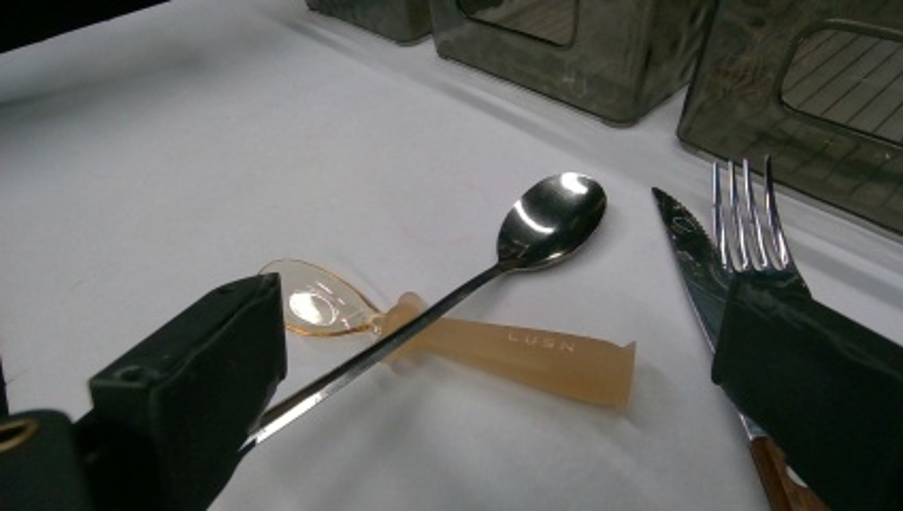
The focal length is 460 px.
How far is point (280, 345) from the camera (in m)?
0.083
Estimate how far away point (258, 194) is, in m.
0.227
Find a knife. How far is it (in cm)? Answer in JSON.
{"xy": [706, 277], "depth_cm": 15.8}
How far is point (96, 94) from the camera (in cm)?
34.0
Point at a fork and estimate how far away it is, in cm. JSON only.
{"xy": [754, 254], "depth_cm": 16.2}
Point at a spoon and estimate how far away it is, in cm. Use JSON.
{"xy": [552, 218], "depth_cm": 17.8}
